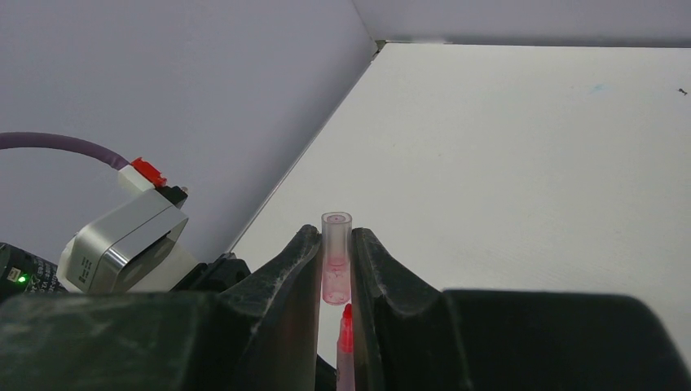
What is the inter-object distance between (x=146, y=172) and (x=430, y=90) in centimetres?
55.0

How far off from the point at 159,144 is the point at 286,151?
0.260 meters

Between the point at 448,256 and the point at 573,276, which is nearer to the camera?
the point at 573,276

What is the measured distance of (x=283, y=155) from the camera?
77.5 centimetres

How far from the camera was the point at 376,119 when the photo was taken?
668mm

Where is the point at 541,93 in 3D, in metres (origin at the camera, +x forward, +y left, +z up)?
(0.509, -0.290, 0.147)

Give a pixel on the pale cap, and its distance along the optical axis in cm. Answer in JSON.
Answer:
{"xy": [336, 252], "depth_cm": 15.0}

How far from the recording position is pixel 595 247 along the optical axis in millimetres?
373

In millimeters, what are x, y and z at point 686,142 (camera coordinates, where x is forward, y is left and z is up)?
(380, -376, 57)

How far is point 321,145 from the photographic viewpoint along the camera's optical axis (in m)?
0.711

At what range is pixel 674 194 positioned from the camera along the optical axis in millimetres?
361

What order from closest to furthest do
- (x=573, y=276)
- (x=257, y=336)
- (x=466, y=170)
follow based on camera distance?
(x=257, y=336)
(x=573, y=276)
(x=466, y=170)

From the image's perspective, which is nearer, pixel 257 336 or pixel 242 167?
pixel 257 336

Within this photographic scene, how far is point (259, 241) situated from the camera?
659 mm

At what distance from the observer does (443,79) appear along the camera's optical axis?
631 mm

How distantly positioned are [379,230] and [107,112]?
45.7 cm

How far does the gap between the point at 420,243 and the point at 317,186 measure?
0.244 m

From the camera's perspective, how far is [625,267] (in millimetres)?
350
